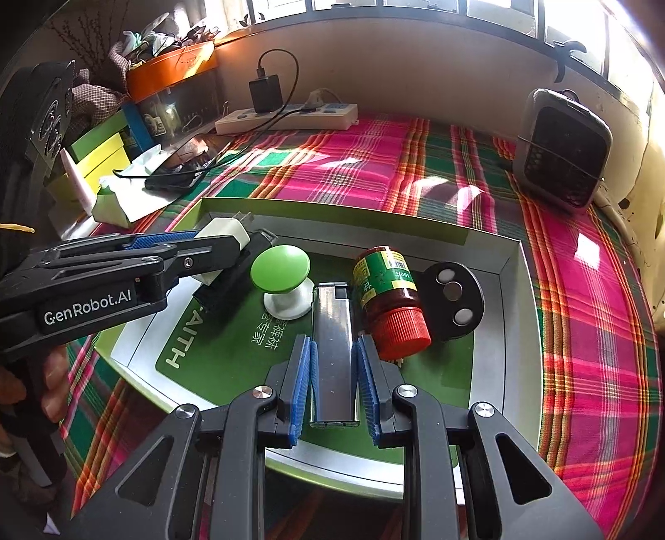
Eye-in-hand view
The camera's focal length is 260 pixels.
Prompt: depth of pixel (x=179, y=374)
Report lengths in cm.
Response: ~13.1 centimetres

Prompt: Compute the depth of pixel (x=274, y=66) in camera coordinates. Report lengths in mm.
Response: ~387 millimetres

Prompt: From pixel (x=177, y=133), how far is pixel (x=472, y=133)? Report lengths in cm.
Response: ~59.6 centimetres

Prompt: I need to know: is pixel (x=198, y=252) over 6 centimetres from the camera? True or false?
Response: True

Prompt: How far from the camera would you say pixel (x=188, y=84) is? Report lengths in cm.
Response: ~37.5 centimetres

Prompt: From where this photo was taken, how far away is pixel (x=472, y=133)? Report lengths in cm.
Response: ~33.1 centimetres

